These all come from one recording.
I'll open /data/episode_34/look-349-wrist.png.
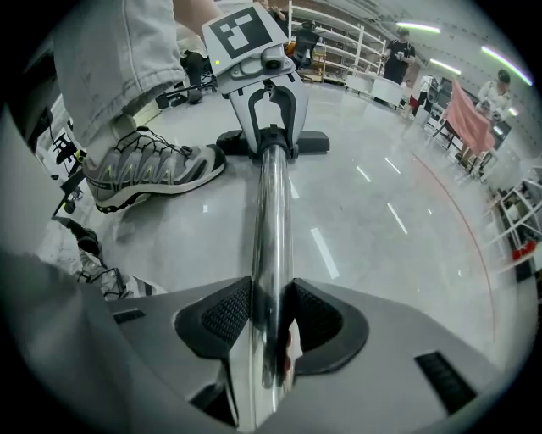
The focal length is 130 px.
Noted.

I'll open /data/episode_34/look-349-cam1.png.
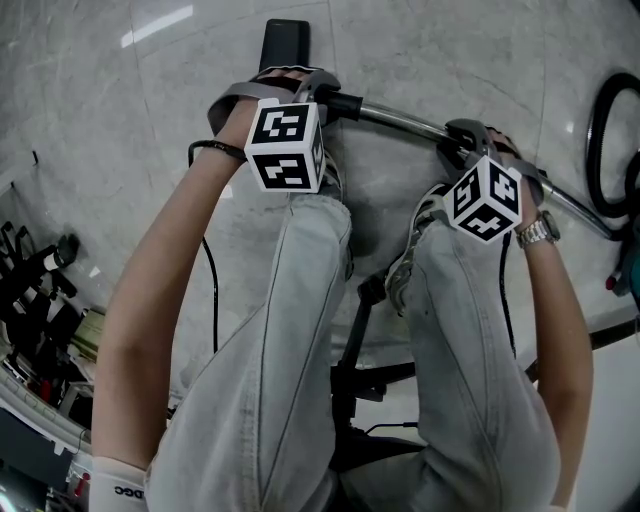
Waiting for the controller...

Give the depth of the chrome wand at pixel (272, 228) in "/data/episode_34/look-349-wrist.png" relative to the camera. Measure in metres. 0.113
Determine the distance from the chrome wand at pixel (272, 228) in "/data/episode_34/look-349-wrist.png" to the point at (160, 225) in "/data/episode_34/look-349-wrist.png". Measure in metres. 0.202
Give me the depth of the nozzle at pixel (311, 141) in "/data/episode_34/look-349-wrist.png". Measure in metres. 0.242
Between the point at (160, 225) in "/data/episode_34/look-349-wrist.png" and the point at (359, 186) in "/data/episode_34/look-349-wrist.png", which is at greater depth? point at (359, 186) in "/data/episode_34/look-349-wrist.png"
